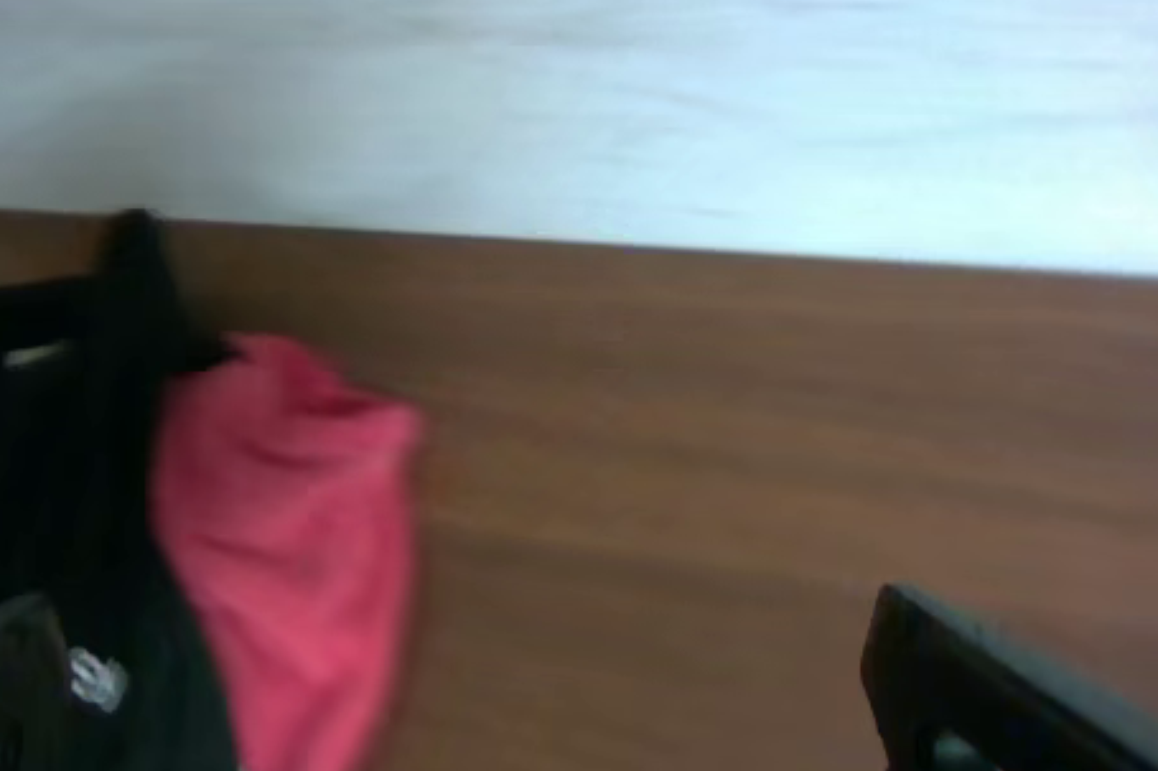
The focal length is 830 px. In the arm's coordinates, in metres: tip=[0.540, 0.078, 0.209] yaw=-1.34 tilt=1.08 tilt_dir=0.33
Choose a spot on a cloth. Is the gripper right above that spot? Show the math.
Cloth: pixel (281, 459)
Going straight down, the gripper lands: below the picture
Gap right in the picture ≈ -0.101 m
Gap up in the picture ≈ 0.113 m
Picture right, in the arm's axes = (cos(yaw), sin(yaw)) = (cos(-1.34), sin(-1.34)) = (0.229, -0.973)
Picture up, in the arm's axes = (-sin(yaw), cos(yaw)) = (0.973, 0.229)
Move = gap right × picture right + gap up × picture up = -0.101 × (0.229, -0.973) + 0.113 × (0.973, 0.229) = (0.087, 0.124) m
New position = tip + move = (0.540, 0.078) + (0.087, 0.124) = (0.627, 0.202) m
Length of the move = √(0.087² + 0.124²) = 0.151 m
Lined up (within 0.02 m)? 0.151 ≥ 0.02, so no
